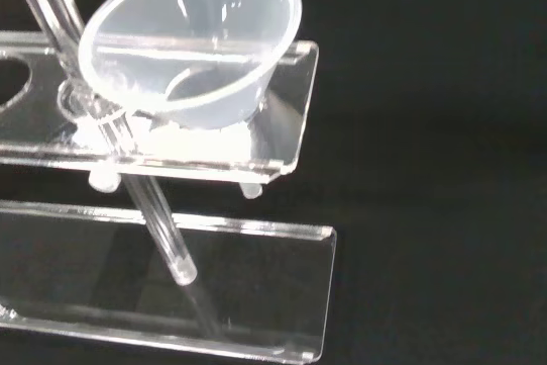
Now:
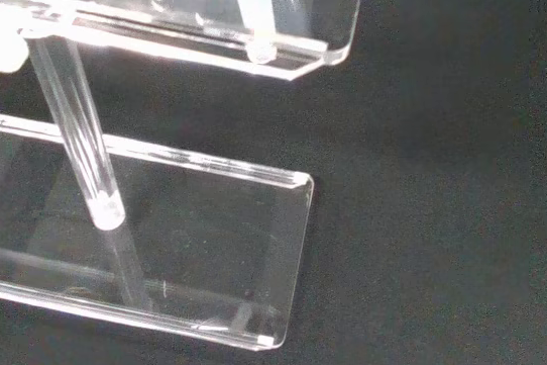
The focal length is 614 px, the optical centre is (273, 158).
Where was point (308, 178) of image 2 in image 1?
[332, 230]
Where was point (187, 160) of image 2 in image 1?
[239, 227]
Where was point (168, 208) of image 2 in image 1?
[228, 265]
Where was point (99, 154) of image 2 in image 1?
[172, 231]
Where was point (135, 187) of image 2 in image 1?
[203, 251]
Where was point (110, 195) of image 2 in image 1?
[184, 258]
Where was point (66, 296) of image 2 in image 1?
[161, 336]
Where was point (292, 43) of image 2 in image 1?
[265, 163]
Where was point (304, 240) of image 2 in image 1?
[332, 278]
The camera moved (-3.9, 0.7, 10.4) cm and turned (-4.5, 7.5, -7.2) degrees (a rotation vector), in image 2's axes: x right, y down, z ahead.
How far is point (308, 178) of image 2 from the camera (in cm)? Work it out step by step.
Match in image 1: (332, 230)
Lens distortion: small
With the camera's turn undone = (332, 230) rotated by (4.5, -7.5, 7.2) degrees = (245, 183)
Disparity in x = 245 - 308 = -63 px
Pixels from centre = 245 - 273 = -28 px
Depth = (focal length * move right - pixels from centre * move ahead) / disparity = (614 * (-3.9) - (-28) * 10.4) / (-63) = (-2394.6 - (-291.2)) / (-63) = -2103.4 / (-63) = 33.4 cm
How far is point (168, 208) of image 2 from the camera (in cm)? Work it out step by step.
Match in image 1: (228, 265)
Lens distortion: small
With the camera's turn undone = (228, 265) rotated by (4.5, -7.5, 7.2) degrees = (137, 206)
Disparity in x = 137 - 168 = -31 px
Pixels from centre = 137 - 273 = -136 px
Depth = (focal length * move right - pixels from centre * move ahead) / disparity = (614 * (-3.9) - (-136) * 10.4) / (-31) = (-2394.6 - (-1414.4)) / (-31) = -980.2 / (-31) = 31.6 cm
